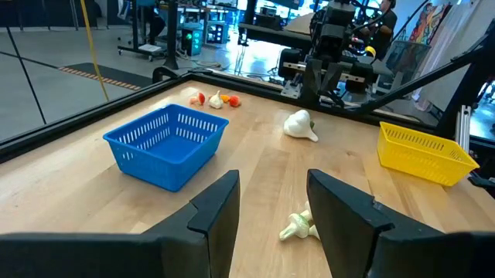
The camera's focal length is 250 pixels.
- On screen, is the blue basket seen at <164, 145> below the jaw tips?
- No.
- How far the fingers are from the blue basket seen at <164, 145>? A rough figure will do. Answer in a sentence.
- The gap between the jaw tips and the blue basket seen at <164, 145> is about 0.34 m.
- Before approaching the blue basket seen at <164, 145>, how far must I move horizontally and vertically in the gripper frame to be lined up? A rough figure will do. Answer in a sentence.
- To line the gripper up with the blue basket seen at <164, 145> in its own frame, it should move 0.15 m left and 0.09 m down.
